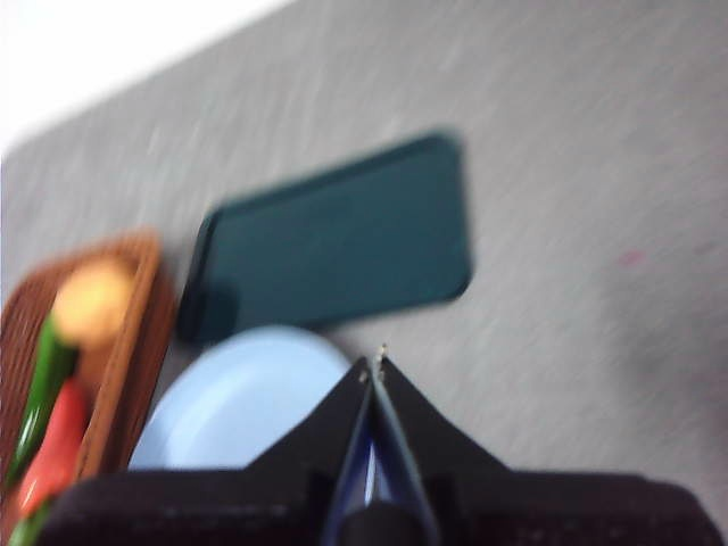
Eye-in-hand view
Question: Tell me the distance between the camera and the counter at 568,172. Give it in centimetres. Number only.
Answer: 34.9

Question: Which is closer: the point at 320,512, the point at 655,200?
Answer: point at 320,512

Question: If I'm looking through this camera, how far away is the point at 196,205 in centimetres? Number only.
Answer: 53.7

